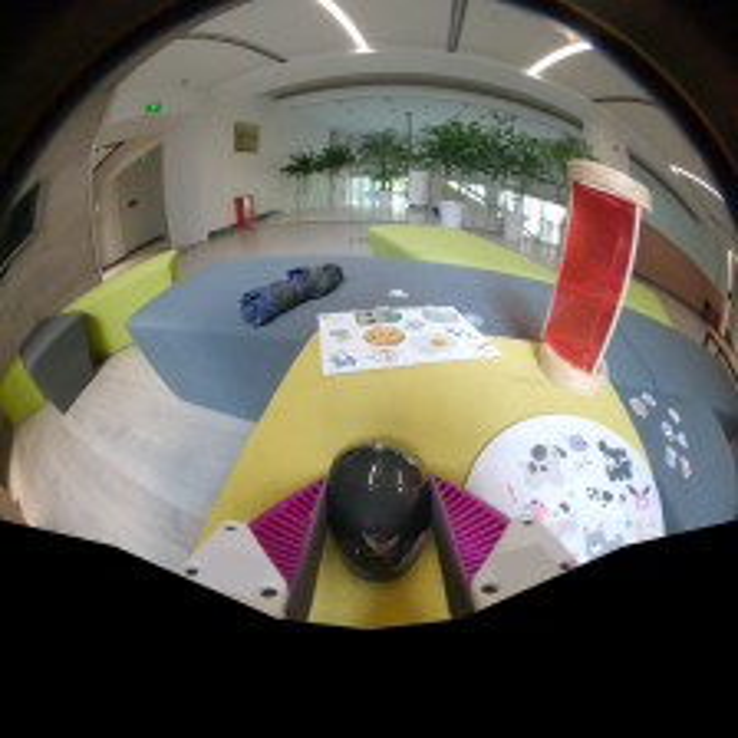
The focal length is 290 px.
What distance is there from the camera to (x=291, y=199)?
18.086 ft

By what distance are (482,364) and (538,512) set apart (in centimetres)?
18.6

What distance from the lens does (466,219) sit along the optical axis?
4050mm

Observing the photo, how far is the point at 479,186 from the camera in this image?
369.6cm

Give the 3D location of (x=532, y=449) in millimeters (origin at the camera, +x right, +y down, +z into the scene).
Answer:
(139, 70, 212)

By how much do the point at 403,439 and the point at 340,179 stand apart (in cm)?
643.8

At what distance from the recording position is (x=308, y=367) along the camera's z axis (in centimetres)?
31.3

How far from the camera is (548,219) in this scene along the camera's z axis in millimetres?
3612

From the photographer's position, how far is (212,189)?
3.58 m

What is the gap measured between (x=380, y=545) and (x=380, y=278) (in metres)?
0.62

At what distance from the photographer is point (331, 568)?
5.76 inches

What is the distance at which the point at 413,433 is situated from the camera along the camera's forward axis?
0.776 ft

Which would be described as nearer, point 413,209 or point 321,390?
point 321,390

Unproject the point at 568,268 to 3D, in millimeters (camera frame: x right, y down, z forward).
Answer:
(218, -110, 246)

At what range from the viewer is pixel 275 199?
526.3cm

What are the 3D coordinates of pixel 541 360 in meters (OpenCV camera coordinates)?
(0.210, -0.009, 0.307)

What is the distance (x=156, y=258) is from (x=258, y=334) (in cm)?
137.2

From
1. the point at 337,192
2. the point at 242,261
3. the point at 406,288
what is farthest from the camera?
the point at 337,192

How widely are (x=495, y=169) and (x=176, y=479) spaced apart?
446.5 cm

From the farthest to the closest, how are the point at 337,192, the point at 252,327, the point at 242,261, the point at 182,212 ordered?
1. the point at 337,192
2. the point at 182,212
3. the point at 242,261
4. the point at 252,327

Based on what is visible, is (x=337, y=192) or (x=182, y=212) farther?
(x=337, y=192)

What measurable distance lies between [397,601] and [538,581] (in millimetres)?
111

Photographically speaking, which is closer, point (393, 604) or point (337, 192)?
point (393, 604)
